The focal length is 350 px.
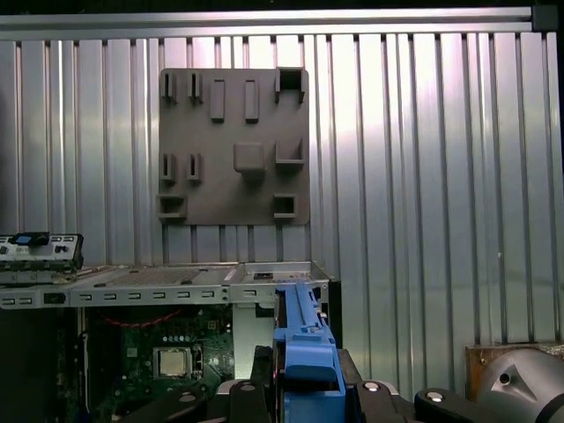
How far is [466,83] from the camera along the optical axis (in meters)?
0.503

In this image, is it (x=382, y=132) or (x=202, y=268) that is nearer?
(x=202, y=268)

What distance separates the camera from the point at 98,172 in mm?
483

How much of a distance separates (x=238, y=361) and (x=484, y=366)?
0.367 m

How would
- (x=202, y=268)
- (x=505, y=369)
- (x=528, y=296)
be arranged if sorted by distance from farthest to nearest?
(x=528, y=296) → (x=505, y=369) → (x=202, y=268)

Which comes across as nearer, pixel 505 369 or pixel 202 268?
pixel 202 268

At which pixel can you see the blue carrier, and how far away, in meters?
[303,352], 0.122 meters

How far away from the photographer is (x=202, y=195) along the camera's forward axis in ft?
1.568

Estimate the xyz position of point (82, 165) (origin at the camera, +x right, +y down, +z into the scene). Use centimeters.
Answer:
(-27.9, -7.1, 48.3)

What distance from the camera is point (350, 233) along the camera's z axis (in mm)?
493

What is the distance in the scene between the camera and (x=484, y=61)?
50.4 centimetres

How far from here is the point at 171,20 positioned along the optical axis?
0.488m

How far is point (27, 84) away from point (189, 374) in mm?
459

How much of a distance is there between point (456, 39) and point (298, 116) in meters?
0.261

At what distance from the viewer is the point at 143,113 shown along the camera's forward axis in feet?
1.595

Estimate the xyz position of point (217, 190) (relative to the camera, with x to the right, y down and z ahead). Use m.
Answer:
(-0.089, -0.035, 0.479)

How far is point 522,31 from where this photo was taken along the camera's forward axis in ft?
1.658

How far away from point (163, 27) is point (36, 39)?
0.178 meters
